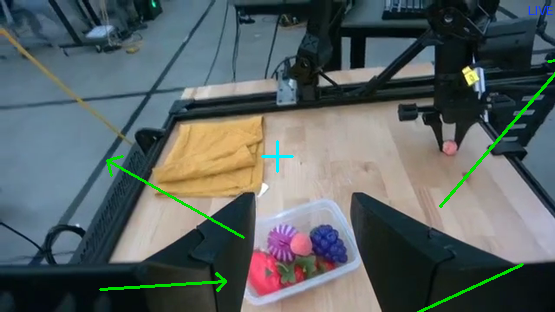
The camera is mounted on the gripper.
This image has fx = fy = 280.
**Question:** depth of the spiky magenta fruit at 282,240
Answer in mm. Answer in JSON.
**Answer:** {"estimate_mm": 416}

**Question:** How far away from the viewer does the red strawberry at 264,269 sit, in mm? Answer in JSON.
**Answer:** {"estimate_mm": 389}

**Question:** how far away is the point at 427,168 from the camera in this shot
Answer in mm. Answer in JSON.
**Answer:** {"estimate_mm": 536}

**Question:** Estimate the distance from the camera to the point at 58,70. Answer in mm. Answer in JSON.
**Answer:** {"estimate_mm": 3542}

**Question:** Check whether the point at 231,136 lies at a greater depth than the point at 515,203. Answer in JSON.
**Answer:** {"estimate": true}

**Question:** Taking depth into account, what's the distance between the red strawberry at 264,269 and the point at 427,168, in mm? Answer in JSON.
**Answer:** {"estimate_mm": 366}

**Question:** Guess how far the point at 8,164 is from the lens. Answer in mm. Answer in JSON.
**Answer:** {"estimate_mm": 2243}

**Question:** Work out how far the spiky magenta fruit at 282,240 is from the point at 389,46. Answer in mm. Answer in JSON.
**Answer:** {"estimate_mm": 2511}

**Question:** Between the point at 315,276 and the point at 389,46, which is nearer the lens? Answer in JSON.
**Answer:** {"estimate": "point at 315,276"}

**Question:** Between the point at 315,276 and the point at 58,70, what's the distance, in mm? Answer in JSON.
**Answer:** {"estimate_mm": 4451}

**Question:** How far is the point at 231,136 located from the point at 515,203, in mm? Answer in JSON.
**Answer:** {"estimate_mm": 564}

